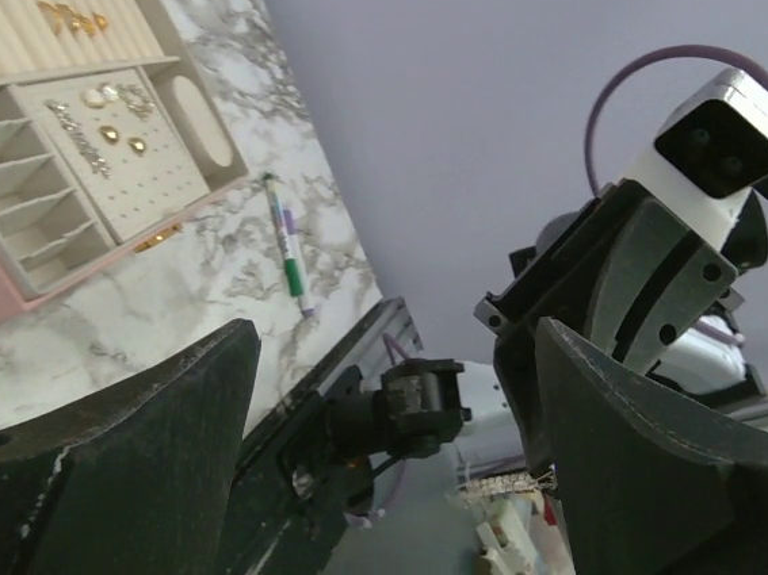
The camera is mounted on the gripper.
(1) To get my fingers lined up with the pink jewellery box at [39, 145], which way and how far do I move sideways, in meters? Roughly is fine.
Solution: 0.19 m left
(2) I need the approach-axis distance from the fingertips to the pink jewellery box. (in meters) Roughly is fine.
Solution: ~0.16 m
